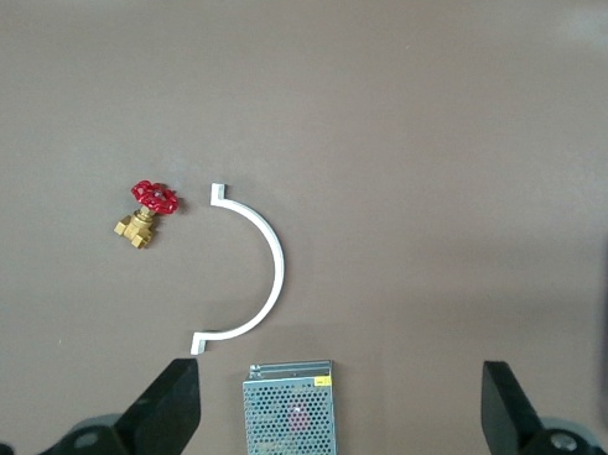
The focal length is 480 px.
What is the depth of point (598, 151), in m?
0.584
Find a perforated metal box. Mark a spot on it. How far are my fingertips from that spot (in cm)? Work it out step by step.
Where the fingertips would meet: pixel (340, 386), depth ~ 16.4 cm
Perforated metal box: pixel (287, 397), depth ~ 53.3 cm
Forward = object depth - fingertip depth = 53.3 - 16.4 = 36.9 cm
Right of the fingertips ~ -8.2 cm
Down from the fingertips ~ 15.2 cm
Distance = sqrt(forward**2 + right**2 + down**2) = sqrt(36.9**2 + (-8.2)**2 + 15.2**2) = 40.7 cm
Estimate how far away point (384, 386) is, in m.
0.572
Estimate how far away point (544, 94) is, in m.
0.583
